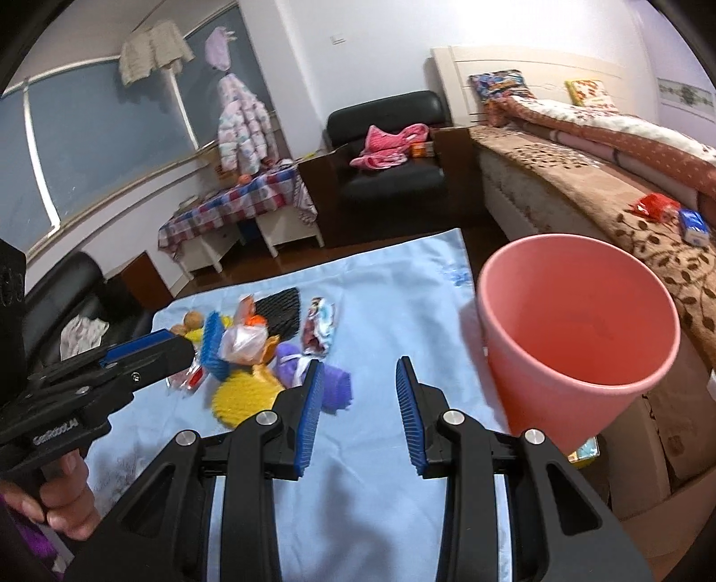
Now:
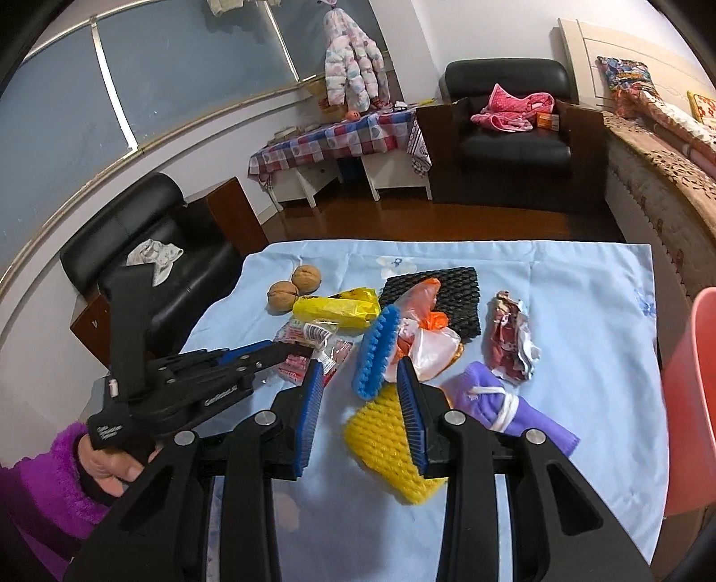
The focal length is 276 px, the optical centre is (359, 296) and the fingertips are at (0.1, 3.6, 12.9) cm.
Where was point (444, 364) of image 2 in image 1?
[258, 348]
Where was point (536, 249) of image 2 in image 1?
[350, 262]
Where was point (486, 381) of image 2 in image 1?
[290, 353]
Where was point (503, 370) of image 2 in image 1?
[313, 349]
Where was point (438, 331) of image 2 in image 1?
[251, 326]
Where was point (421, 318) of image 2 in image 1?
[241, 320]
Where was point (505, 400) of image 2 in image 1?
[300, 361]
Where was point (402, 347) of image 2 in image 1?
[230, 340]
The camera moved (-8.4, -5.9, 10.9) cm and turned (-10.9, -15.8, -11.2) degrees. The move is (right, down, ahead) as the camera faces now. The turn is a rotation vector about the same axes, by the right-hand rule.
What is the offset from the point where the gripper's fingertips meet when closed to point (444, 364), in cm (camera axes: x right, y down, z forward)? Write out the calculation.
Same point in image 1: (258, 348)
Lens distortion: too large to triangulate
Estimated depth ≈ 17.0 cm
Right of the camera ≈ 5.5 cm
Down from the camera ≈ 4.4 cm
Offset = (right, down, depth) - fingertips = (5.5, 4.4, 17.0) - (0.1, 3.6, 12.9) = (5.4, 0.8, 4.1) cm
Would closing now pinch that exact spot? no
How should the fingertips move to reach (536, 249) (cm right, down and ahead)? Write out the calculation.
Same point in image 1: (350, 262)
Lens distortion: too large to triangulate
Estimated depth ≈ 25.1 cm
Right of the camera ≈ 19.1 cm
Down from the camera ≈ -5.0 cm
Offset = (right, down, depth) - fingertips = (19.1, -5.0, 25.1) - (0.1, 3.6, 12.9) = (19.0, -8.6, 12.2) cm
Would closing now pinch that exact spot? no
